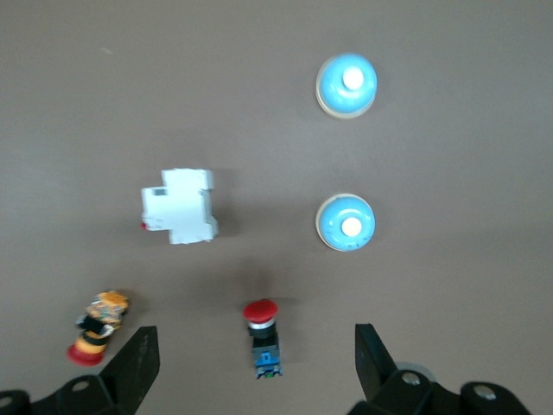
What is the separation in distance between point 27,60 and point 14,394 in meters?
0.396

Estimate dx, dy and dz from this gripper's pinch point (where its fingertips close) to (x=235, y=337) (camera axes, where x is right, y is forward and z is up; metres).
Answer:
(-0.040, 0.231, -0.093)

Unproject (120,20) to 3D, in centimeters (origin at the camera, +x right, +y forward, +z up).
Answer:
(-17.2, 36.0, 20.5)

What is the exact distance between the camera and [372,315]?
39.3 centimetres

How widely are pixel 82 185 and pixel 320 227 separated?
27.3cm

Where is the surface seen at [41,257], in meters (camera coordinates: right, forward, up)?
(-0.275, 0.384, -0.056)

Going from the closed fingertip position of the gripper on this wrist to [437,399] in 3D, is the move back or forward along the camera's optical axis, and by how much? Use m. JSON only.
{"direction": "back", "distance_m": 0.064}

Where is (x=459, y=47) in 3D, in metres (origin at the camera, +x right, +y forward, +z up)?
(0.199, 0.364, 0.177)

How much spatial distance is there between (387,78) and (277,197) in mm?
179

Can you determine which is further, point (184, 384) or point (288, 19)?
point (184, 384)

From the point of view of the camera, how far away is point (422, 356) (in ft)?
1.306

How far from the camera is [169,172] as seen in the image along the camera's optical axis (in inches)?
13.47

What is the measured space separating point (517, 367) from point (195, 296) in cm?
39.5

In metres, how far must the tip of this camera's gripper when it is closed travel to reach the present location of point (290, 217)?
0.225

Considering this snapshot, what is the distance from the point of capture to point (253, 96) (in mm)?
369

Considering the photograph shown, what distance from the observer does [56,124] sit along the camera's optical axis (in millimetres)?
370

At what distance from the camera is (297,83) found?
368mm

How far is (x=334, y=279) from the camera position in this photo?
389 millimetres

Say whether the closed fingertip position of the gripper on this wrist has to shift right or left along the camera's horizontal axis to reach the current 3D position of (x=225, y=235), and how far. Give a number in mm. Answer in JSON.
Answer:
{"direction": "left", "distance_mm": 50}

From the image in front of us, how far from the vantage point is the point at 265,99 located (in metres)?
0.370

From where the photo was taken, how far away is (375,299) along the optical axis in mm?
391

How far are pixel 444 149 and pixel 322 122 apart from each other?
0.462ft

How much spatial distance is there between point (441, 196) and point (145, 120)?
1.129ft
